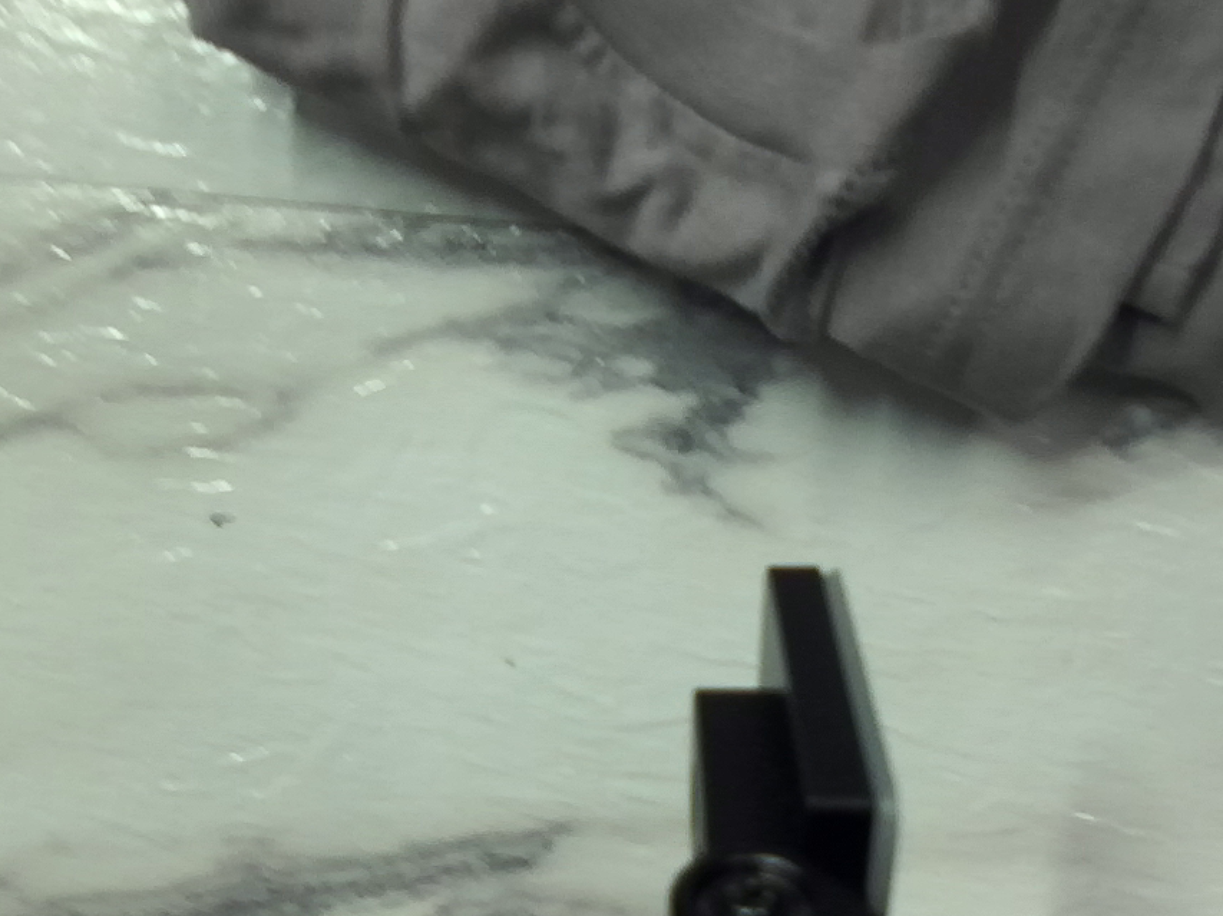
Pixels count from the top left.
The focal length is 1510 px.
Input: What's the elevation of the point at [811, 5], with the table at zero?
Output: 3.2cm.
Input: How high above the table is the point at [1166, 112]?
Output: 2.8cm.
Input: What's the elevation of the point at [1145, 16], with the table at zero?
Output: 2.7cm.
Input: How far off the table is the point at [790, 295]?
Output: 3.8cm.
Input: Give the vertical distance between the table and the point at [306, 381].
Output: 0.0cm.
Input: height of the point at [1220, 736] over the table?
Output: 0.0cm.
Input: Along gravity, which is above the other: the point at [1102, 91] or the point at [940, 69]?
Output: The point at [940, 69].
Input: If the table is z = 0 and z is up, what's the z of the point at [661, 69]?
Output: 2.8cm.
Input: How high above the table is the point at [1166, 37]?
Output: 2.6cm.
